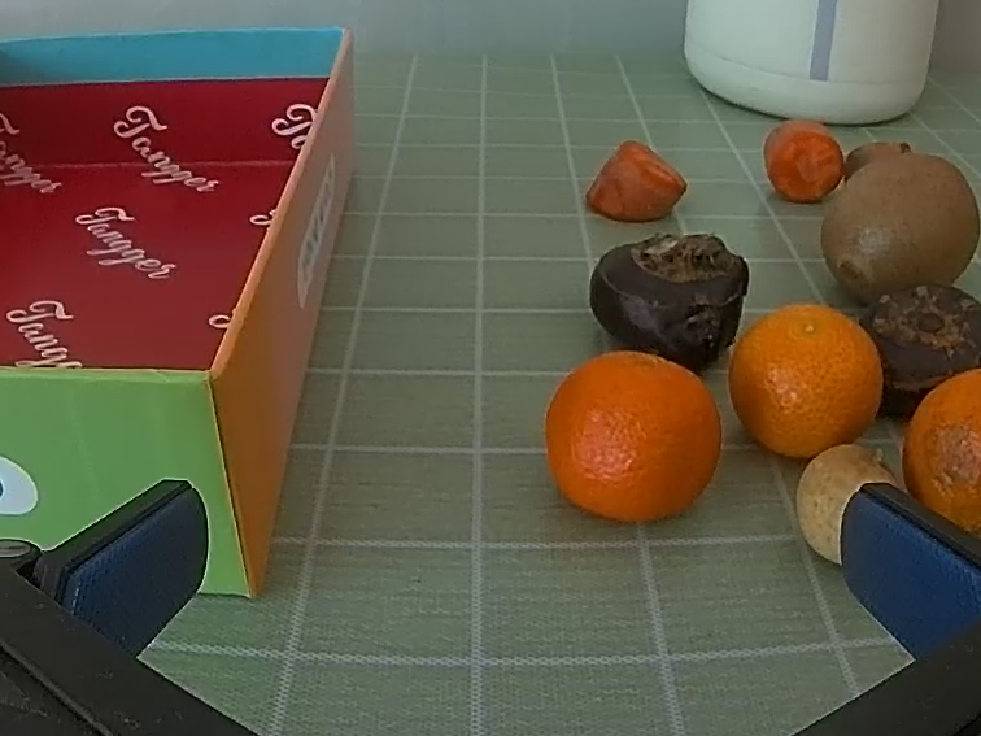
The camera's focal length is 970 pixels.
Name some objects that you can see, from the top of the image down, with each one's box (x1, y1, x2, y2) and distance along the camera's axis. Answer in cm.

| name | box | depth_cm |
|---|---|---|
| small dried orange fruit | [763, 119, 845, 202] | 35.8 |
| small dried orange fruit | [585, 140, 686, 222] | 34.5 |
| brown kiwi | [820, 143, 981, 304] | 28.4 |
| orange fruit | [728, 304, 882, 461] | 22.0 |
| orange fruit | [545, 350, 721, 523] | 20.0 |

